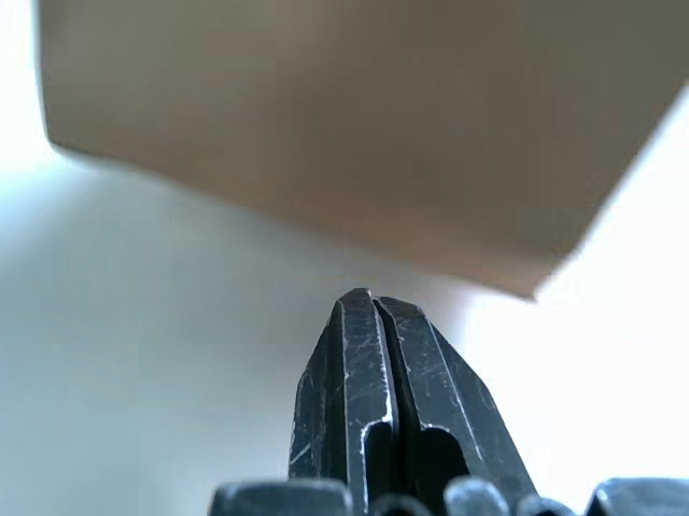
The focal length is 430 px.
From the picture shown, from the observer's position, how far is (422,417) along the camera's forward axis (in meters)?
0.058

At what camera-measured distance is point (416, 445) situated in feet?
0.192

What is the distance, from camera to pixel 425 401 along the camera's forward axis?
0.196 feet

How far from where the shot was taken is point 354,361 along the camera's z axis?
65mm

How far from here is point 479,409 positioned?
0.061 metres

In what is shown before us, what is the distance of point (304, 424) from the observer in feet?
0.200

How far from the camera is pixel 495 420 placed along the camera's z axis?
0.198 feet
